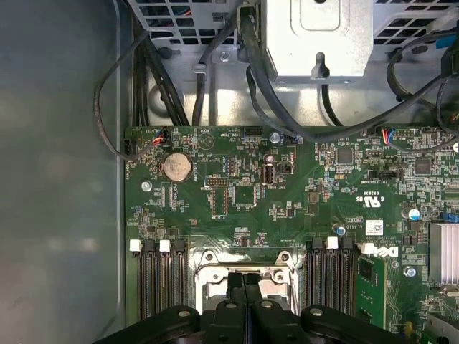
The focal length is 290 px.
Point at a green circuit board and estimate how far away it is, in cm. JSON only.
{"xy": [234, 193], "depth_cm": 21.0}
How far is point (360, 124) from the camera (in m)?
0.200
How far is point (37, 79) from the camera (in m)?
0.119
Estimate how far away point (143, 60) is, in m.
0.223
